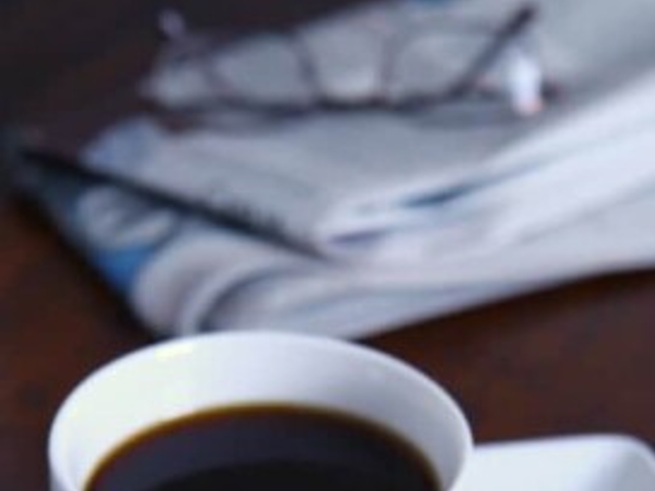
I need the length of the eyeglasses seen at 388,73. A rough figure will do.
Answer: 13 centimeters
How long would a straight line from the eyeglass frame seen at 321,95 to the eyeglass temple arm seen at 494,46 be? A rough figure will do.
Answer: 7 centimeters
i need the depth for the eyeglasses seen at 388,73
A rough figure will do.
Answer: 95 centimeters
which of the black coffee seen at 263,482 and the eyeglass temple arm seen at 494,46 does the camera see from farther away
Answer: the eyeglass temple arm
